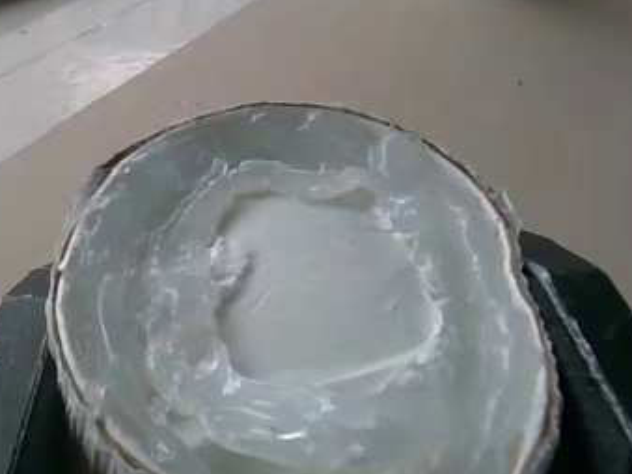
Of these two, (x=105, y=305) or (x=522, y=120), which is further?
(x=522, y=120)

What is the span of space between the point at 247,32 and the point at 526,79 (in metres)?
0.110

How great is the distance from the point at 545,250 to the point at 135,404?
0.050m

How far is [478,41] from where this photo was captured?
31.4 centimetres

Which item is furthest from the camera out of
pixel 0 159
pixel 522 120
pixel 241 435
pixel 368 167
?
pixel 522 120

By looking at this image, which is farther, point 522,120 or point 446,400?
point 522,120

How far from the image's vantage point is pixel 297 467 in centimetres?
6.2

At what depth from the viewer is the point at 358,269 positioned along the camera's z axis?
0.079m

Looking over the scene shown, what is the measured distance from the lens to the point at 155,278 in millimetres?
74

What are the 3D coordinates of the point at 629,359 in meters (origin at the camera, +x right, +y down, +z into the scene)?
(0.028, 0.011, 0.070)

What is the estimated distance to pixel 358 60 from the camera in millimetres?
288

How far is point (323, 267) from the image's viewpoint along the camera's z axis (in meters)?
0.078

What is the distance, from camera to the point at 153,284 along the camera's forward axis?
2.88 inches

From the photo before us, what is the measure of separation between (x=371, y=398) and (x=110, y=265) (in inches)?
1.12

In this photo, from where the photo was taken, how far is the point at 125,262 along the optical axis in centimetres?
7.3

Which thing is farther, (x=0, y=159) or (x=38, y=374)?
(x=0, y=159)

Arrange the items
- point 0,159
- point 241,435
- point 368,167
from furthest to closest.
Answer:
point 0,159 → point 368,167 → point 241,435

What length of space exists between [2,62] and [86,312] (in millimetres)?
214

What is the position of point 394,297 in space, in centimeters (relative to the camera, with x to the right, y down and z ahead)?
(0.8, 0.6, 7.6)

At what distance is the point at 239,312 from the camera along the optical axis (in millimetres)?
73

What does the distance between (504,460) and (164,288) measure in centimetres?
3.5

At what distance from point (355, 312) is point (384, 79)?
8.51 inches

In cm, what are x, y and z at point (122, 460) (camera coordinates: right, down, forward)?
(-1.6, 1.8, 5.9)
